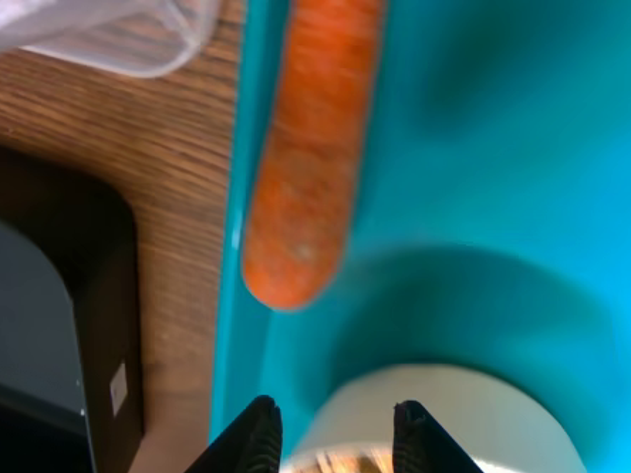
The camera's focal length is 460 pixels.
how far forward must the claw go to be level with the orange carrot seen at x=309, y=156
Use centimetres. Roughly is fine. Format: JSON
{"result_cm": 4}

